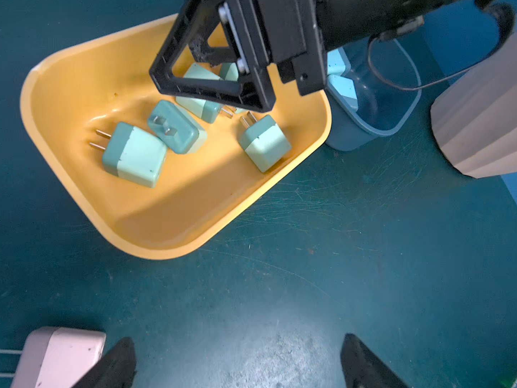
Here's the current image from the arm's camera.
How should I move, left or right, to get my gripper in line with the green plugs located at 135,155? Left
Before grasping the pink plug located at 59,356, does the gripper need to go left? True or false? True
As viewed from the wrist camera, by how much is the green plugs located at 135,155 above or below the gripper's line (mm)? A rough figure will do. Write numbers in words. Up by twenty-seven millimetres
